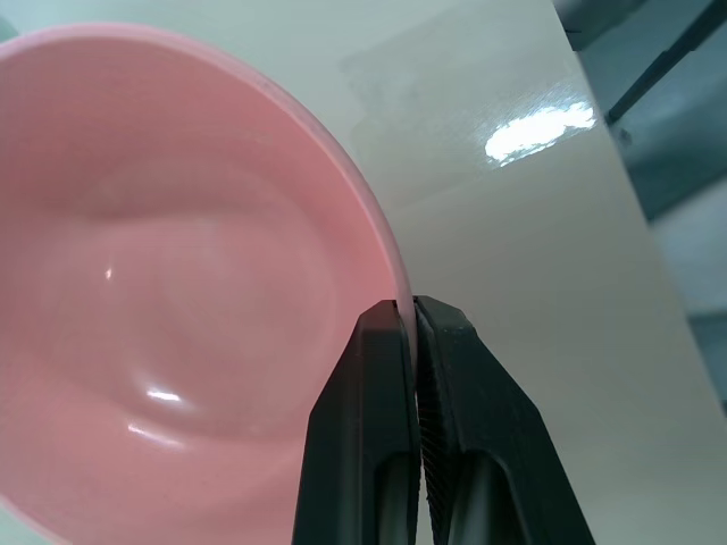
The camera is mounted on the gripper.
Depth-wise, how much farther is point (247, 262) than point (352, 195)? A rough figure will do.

54 mm

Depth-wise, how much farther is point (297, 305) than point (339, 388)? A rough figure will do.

64 mm

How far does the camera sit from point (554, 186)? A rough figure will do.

146 mm

